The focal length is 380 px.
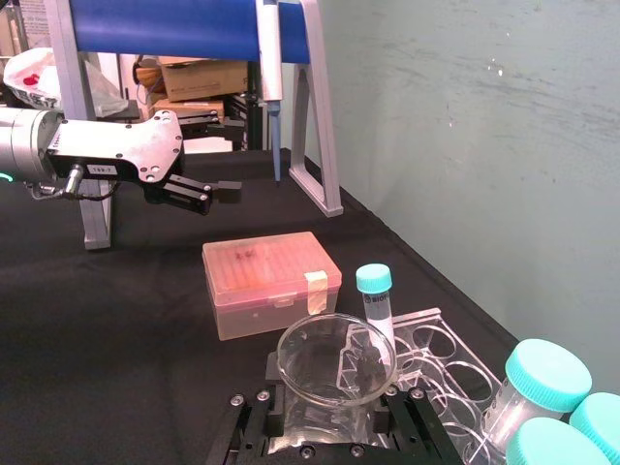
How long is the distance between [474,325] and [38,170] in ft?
1.35

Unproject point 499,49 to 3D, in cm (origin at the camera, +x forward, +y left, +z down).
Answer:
(64.1, -32.4, -31.1)

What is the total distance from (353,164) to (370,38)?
34.0cm

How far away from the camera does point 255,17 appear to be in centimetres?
44.6

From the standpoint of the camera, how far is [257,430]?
0.12m

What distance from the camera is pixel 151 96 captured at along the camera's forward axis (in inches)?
80.83

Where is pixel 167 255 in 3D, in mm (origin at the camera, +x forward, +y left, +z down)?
(445, 165, 26)

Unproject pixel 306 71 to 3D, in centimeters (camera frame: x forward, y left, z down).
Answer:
(50.7, 0.2, -21.6)

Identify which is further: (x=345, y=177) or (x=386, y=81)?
(x=345, y=177)

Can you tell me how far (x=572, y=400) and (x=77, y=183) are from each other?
1.103 ft

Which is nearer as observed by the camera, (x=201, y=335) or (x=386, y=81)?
(x=201, y=335)

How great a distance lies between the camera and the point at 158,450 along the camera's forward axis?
0.25 meters

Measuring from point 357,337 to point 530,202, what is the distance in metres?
0.60

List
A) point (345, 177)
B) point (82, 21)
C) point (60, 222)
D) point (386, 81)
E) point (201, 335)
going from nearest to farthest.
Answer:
point (201, 335), point (82, 21), point (60, 222), point (386, 81), point (345, 177)

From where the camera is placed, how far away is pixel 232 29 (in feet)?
1.44

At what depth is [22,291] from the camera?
375 mm

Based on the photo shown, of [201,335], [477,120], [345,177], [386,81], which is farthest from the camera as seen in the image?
[345,177]

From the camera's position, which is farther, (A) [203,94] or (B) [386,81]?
(A) [203,94]

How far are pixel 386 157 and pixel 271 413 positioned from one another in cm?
91.5

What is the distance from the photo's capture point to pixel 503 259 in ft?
2.29

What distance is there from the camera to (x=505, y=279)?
701mm

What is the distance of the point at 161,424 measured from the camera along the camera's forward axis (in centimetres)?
26.9

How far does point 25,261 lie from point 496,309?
753 millimetres
